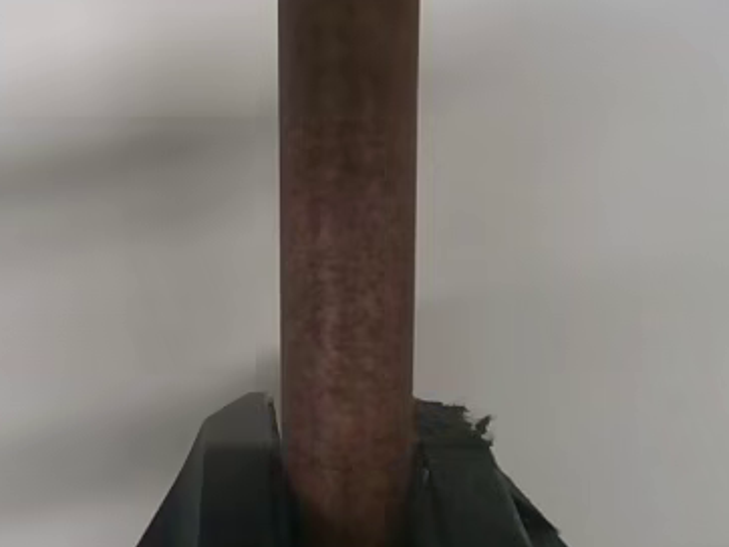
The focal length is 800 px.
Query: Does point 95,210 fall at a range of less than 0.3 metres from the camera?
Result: yes
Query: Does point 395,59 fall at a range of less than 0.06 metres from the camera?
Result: no
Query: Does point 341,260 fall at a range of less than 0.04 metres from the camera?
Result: no
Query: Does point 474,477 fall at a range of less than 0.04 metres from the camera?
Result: no
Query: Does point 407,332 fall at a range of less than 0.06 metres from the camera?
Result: no
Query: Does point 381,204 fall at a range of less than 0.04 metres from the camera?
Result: no
